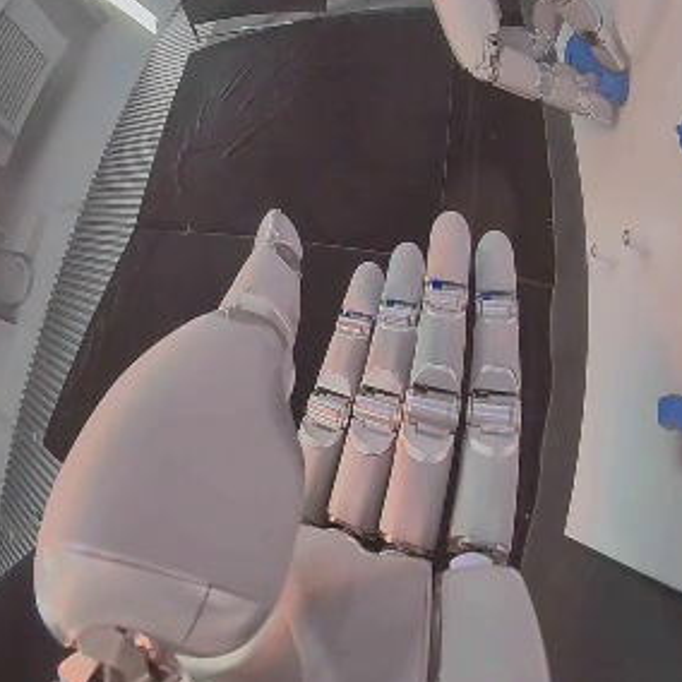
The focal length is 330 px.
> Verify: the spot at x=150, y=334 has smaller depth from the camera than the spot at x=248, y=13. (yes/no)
Yes.
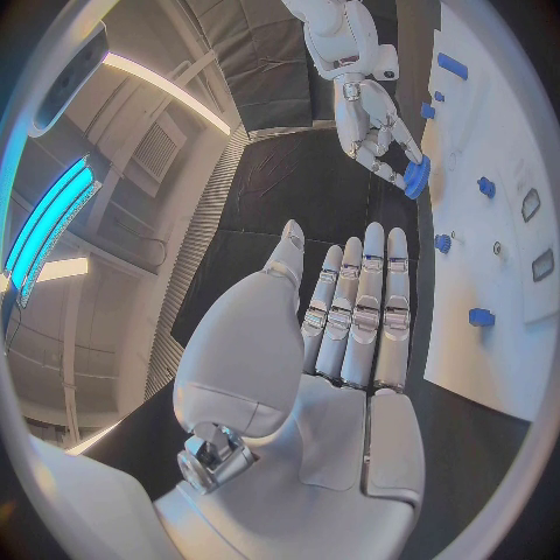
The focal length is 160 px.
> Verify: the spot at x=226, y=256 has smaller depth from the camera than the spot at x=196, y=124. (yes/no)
Yes.
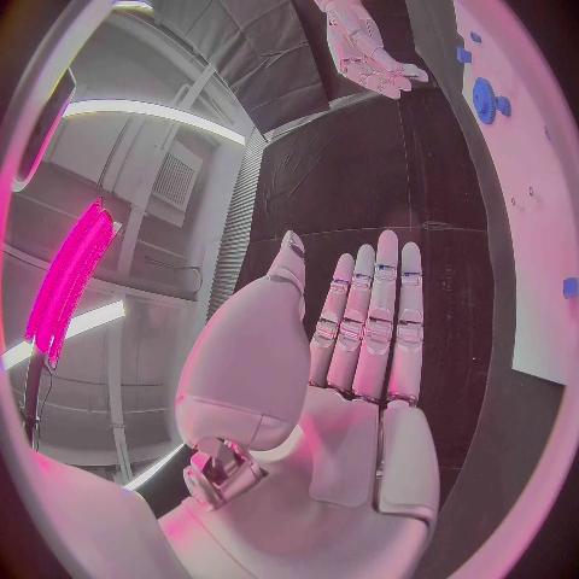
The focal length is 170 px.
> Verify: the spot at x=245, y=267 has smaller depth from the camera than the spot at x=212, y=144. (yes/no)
Yes.
